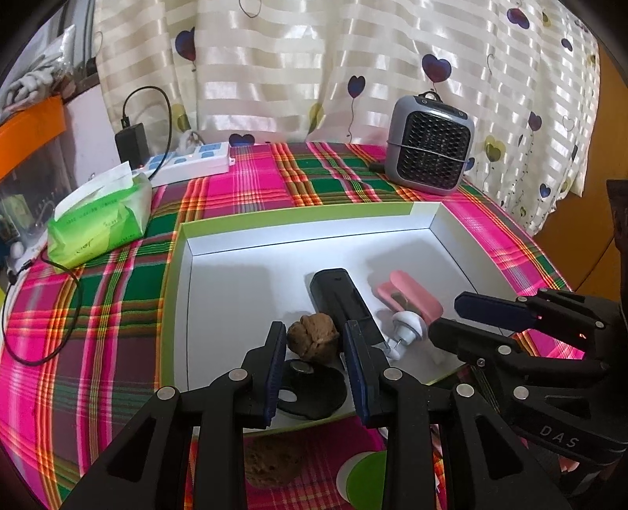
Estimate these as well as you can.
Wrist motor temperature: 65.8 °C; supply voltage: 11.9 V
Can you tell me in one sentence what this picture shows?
Black robot gripper arms reach over a white, green-edged box holding small objects on a colourful plaid tablecloth, with a curtain behind.
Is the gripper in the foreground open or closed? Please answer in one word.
Open
Is it the black disc seen at [314, 390] or the point seen at [403, 329] that's closer to the camera?
The black disc.
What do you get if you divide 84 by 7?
It's 12
How far is the grey fan heater seen at [427, 146] away from pixel [158, 108]? No need to be exact.
416 mm.
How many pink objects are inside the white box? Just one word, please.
One
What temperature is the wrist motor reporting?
The wrist motor is at 65.8 °C.
The grey fan heater seen at [427, 146] vs the pink case seen at [409, 296]: is the first one nearer the camera?
No.
